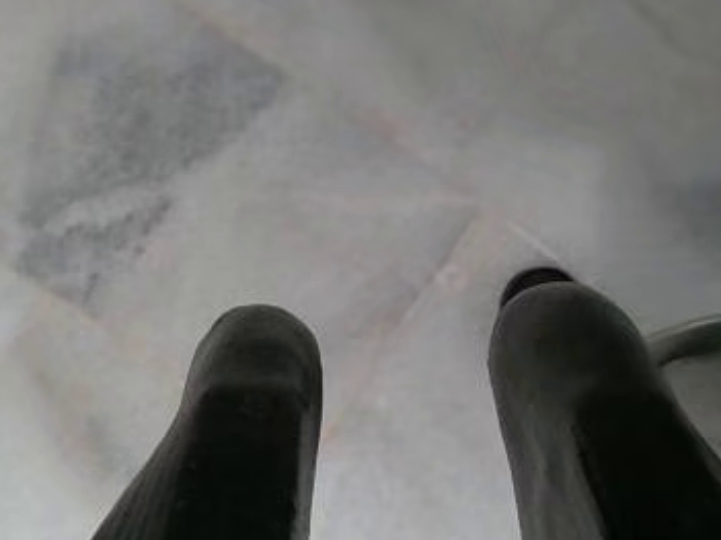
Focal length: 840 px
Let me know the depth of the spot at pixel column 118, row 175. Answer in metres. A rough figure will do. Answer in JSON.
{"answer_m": 0.66}
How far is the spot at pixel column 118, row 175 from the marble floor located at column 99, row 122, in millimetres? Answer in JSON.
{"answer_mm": 44}
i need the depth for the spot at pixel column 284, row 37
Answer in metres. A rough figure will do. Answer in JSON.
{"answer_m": 0.65}
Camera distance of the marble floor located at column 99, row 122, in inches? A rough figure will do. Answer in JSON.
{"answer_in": 26}
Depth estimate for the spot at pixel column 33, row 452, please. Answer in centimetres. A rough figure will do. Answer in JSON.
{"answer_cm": 68}
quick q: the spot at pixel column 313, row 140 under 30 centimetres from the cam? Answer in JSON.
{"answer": false}
